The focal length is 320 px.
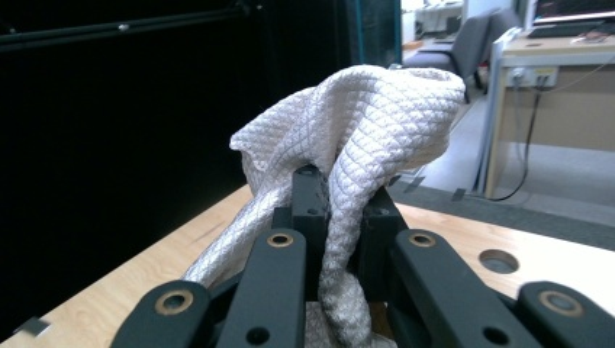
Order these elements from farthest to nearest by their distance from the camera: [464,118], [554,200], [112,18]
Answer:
[464,118] → [554,200] → [112,18]

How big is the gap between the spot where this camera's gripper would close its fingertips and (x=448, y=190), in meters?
1.822

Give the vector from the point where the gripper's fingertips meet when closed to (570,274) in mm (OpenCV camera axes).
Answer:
(338, 123, 296)

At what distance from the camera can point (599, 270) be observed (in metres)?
0.409

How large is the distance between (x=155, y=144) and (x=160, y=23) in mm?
432

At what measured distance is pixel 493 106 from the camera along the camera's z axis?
1.463m

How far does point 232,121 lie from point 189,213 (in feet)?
1.536

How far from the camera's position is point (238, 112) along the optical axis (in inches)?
59.11

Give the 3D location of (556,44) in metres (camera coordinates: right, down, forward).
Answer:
(1.041, -0.544, 1.298)

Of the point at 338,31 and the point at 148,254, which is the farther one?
the point at 338,31

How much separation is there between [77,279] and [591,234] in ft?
6.500

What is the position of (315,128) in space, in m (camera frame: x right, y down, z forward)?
(0.003, -0.014, 0.097)

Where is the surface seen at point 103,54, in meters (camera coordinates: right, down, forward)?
(-0.654, -0.390, 1.010)

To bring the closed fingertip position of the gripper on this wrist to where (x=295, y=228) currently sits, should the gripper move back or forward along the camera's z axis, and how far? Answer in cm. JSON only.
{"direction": "back", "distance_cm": 3.2}

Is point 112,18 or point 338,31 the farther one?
point 338,31

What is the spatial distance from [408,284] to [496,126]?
168.4 cm

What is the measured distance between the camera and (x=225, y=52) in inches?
54.55

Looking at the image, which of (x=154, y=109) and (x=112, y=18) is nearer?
(x=112, y=18)

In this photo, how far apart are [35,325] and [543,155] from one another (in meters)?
2.390

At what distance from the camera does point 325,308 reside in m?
0.081

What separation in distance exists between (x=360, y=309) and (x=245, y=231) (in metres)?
0.042

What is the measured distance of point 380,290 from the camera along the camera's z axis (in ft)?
0.275

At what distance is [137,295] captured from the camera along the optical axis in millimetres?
502

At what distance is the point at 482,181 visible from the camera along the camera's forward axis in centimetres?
167.5

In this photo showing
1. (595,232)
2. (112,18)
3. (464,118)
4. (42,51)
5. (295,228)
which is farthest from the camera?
(464,118)

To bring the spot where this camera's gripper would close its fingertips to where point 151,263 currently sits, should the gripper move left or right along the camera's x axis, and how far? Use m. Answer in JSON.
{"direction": "left", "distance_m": 0.289}

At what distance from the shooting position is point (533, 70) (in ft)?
4.211
